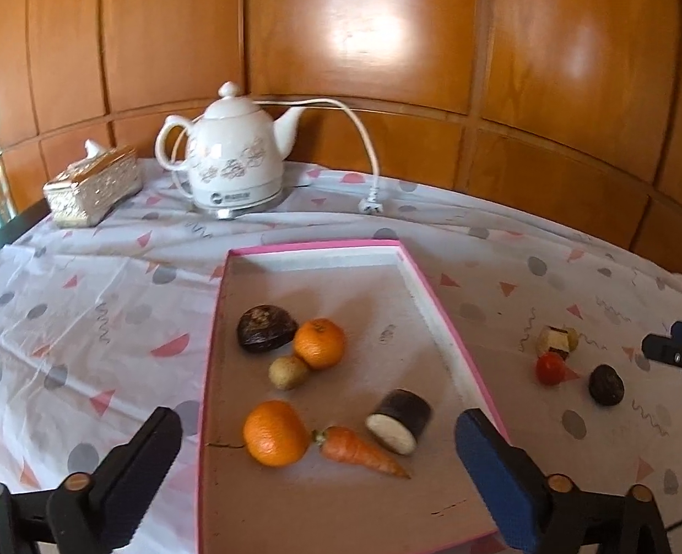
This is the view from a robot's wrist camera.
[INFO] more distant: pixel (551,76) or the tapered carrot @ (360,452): Pixel (551,76)
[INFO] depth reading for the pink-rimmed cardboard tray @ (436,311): 283 mm
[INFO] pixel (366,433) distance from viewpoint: 210 mm
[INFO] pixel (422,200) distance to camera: 531 mm
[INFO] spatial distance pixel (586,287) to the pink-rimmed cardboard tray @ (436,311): 295 mm
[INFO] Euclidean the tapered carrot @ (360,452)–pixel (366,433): 28 mm
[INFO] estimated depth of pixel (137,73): 520 mm
